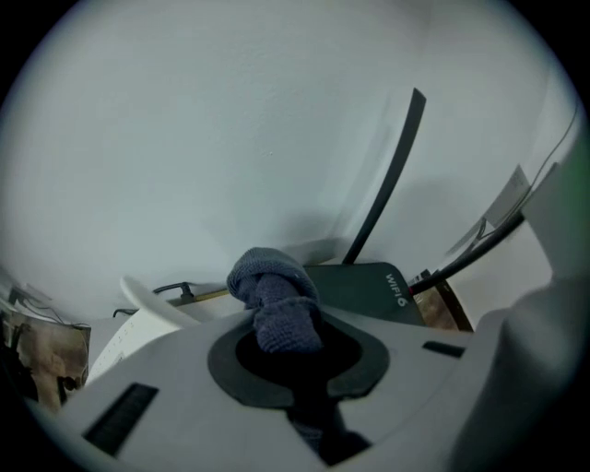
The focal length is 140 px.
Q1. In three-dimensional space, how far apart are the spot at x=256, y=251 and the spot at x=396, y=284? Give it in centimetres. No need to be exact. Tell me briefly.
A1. Just about 16 cm.

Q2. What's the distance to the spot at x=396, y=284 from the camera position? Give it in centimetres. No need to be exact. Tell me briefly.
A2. I'd estimate 14 cm.

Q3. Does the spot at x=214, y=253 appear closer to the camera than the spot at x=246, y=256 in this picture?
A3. no

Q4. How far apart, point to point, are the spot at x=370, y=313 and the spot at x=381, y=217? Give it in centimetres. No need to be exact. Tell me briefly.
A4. Roughly 11 cm in a straight line.

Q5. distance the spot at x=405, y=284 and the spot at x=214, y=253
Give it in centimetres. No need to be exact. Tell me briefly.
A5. It comes to 24 cm.

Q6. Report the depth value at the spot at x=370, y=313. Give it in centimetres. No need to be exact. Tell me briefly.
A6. Roughly 12 cm.

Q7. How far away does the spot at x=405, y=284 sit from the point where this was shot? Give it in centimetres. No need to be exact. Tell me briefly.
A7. It's 14 cm away.

